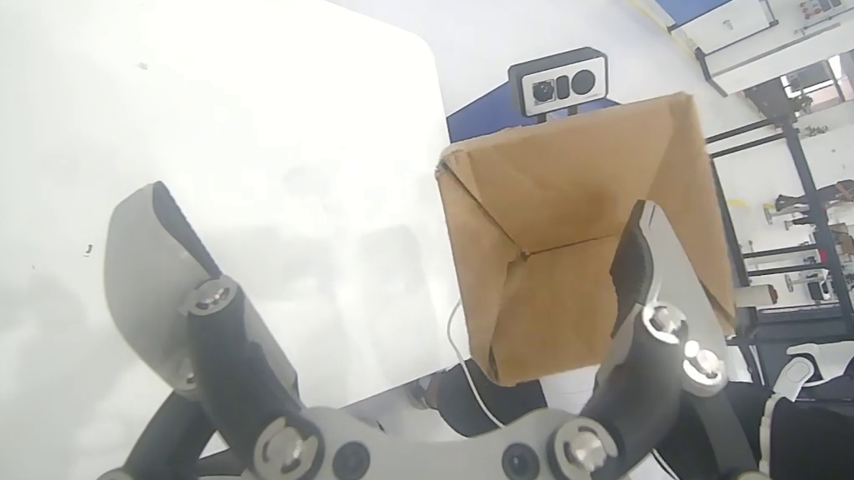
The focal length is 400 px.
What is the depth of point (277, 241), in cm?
48.6
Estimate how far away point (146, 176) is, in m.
0.410
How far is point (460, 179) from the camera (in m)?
0.135
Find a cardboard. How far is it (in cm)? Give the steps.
Location: (537, 203)
Edge pixels: (456, 268), (719, 211)
Size in pixels = √((719 − 456)² + (268 − 211)²) = 269 px
True size ≈ 9.4 cm
Distance from the camera = focal length × true size ÷ size in pixels = 400 × 9.4 ÷ 269 = 14.0 cm
